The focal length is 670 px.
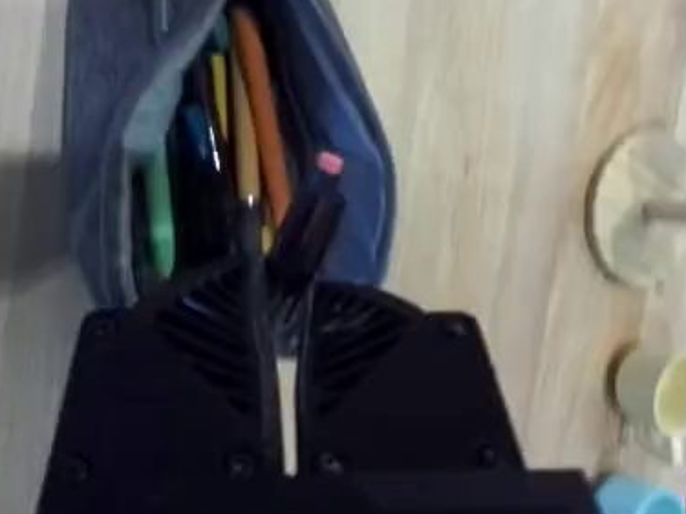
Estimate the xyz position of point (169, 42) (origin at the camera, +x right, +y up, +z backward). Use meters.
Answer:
(-0.064, 0.078, -0.237)

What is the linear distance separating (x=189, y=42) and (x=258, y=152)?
0.070 m

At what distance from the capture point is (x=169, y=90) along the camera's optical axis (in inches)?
9.29

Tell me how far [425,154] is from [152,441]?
0.283 metres

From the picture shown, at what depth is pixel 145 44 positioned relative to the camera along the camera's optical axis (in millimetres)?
246

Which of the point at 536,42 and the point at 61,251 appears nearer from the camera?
the point at 61,251

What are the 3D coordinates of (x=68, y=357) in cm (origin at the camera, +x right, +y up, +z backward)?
(-12.5, -4.6, -29.8)

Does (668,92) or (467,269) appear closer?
(467,269)

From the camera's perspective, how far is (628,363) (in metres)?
0.469

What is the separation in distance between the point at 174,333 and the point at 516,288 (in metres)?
0.308

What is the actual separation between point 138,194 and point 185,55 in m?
0.069

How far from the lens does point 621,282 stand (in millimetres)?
473

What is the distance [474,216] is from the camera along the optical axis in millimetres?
403

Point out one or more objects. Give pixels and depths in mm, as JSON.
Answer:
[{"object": "slim black pen", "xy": [308, 240], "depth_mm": 189}, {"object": "yellow cup", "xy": [664, 396], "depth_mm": 462}, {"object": "bag", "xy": [353, 167], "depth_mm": 269}]

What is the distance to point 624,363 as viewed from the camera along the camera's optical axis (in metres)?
0.471

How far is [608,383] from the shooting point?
481mm

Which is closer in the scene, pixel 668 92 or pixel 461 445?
pixel 461 445

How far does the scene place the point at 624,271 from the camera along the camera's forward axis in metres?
0.461
